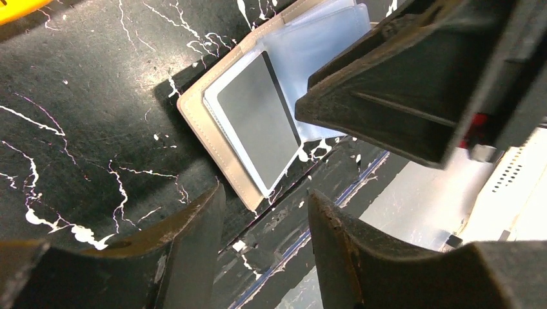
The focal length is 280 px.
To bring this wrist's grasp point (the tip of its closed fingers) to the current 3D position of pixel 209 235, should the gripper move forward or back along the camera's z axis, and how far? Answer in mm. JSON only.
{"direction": "back", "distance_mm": 35}

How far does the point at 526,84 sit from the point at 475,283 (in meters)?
0.107

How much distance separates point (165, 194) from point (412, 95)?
0.514 ft

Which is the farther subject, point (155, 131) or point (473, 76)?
point (155, 131)

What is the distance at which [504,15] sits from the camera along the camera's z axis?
0.091 meters

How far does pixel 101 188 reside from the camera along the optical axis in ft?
0.526

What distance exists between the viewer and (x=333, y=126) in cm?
15.2

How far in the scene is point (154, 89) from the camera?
161mm

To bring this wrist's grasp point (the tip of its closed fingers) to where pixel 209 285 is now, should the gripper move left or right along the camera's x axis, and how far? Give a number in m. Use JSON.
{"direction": "left", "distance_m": 0.022}

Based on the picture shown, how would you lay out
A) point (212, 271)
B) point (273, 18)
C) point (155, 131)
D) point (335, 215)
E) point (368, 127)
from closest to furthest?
point (335, 215) < point (212, 271) < point (368, 127) < point (155, 131) < point (273, 18)

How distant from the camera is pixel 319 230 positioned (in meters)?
0.116

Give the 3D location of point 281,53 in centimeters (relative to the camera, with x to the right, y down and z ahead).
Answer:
(0.9, -7.0, 18.9)

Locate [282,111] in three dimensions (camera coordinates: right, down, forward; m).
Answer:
(0.010, -0.034, 0.208)

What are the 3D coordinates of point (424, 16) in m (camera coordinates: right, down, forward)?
(0.061, -0.055, 0.108)

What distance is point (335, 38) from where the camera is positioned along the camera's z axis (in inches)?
7.47

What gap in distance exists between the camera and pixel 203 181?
20.1cm

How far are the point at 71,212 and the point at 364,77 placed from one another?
17.2 centimetres

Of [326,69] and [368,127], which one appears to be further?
[326,69]

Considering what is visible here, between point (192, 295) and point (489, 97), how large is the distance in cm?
14.0

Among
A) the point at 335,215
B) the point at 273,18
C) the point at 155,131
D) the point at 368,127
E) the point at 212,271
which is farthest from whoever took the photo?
the point at 273,18

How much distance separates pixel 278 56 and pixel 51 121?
0.448 feet

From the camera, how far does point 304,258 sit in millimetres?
313

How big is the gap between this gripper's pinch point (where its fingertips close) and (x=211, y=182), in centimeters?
6.8

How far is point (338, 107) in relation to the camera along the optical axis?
0.144 meters

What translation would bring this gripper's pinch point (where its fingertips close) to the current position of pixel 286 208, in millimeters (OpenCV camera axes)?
(19, 33, 121)

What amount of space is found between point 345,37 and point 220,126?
0.105m
